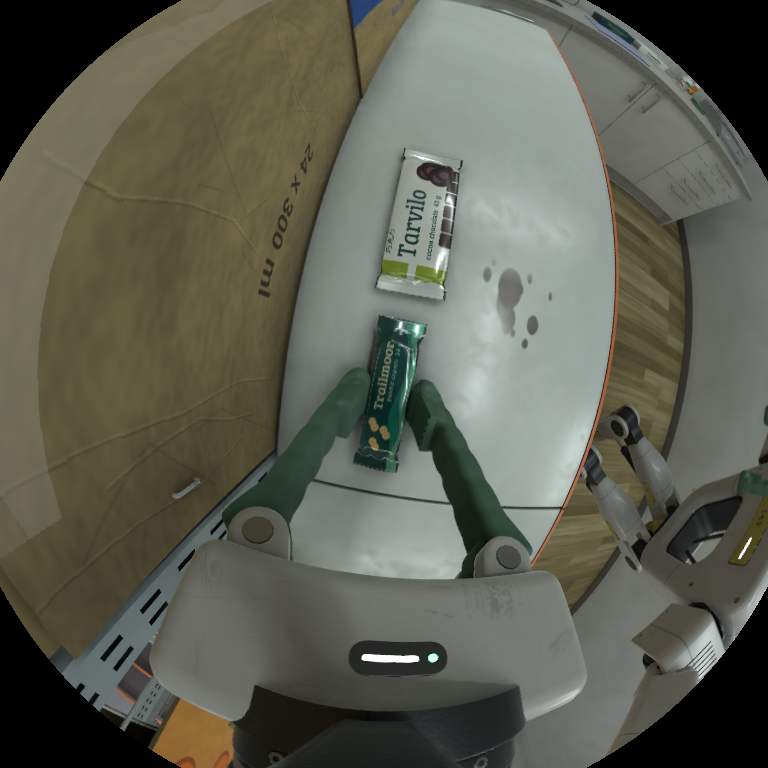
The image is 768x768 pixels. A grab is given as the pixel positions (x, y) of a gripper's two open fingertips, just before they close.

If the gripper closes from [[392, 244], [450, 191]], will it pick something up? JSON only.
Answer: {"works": false, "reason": "too_narrow"}

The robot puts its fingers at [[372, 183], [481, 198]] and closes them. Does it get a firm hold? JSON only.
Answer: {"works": true}

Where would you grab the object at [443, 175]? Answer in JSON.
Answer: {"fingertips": [[378, 208], [467, 225]]}

